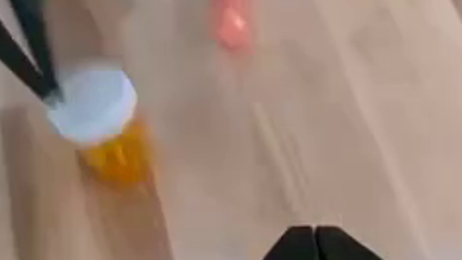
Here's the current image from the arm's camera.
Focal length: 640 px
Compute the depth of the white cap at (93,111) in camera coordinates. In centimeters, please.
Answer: around 32.0 centimeters
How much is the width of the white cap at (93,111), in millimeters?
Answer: around 43 millimeters
